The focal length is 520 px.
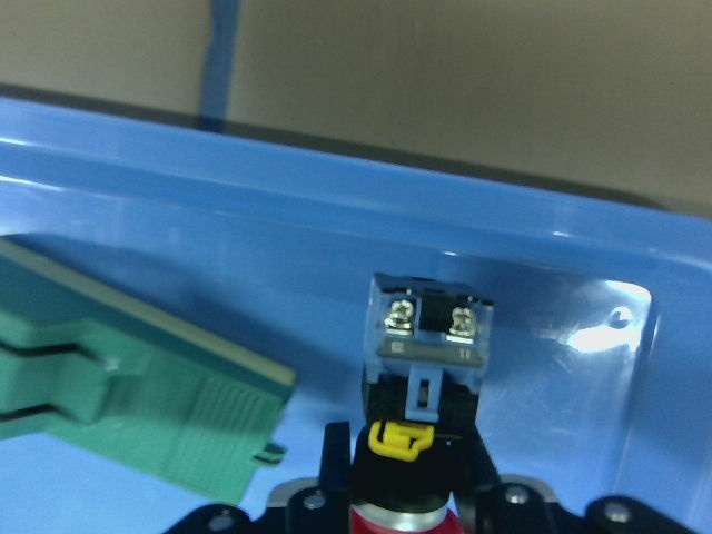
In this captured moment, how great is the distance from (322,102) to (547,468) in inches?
5.91

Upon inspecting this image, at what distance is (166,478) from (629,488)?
0.527 ft

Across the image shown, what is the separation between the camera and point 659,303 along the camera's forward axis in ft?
0.570

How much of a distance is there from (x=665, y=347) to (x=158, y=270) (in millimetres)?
174

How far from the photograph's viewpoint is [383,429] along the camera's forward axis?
143mm

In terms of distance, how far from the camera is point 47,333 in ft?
0.477

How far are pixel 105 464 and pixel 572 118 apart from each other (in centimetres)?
20.5

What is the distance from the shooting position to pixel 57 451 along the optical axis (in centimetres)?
19.0

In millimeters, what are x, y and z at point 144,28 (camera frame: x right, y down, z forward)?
(-71, -77, 167)

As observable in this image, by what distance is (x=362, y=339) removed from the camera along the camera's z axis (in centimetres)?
18.0

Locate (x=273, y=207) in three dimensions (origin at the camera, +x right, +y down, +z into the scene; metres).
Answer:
(-0.030, -0.019, 0.168)

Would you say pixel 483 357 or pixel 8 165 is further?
pixel 8 165

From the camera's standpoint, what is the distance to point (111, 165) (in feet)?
0.529

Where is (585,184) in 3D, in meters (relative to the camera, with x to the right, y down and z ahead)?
(0.076, -0.029, 0.179)

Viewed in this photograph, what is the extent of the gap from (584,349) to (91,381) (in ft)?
0.526

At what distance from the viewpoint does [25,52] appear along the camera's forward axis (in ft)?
0.557

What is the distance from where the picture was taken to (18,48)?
16.9cm

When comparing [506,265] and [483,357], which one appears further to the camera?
[506,265]

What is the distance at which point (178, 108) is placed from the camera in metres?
0.174

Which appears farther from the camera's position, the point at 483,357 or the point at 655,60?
the point at 655,60

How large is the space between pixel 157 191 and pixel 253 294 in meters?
0.045
